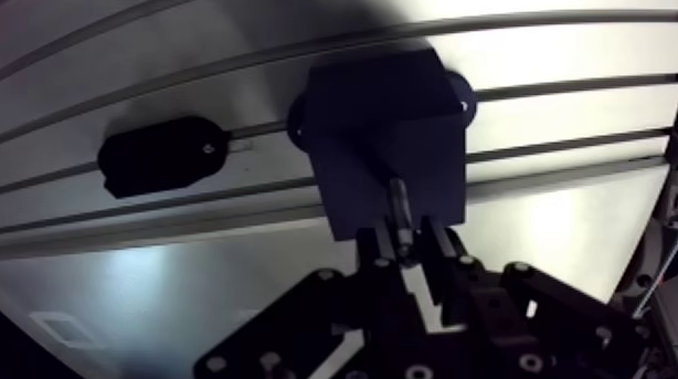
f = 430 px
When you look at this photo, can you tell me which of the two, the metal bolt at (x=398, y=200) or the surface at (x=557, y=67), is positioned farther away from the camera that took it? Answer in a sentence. The surface at (x=557, y=67) is deeper.
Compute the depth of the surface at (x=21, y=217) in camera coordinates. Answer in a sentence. It's roughly 33.0 cm from the lens.
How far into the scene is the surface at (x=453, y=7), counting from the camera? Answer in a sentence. It's about 21.4 cm away.
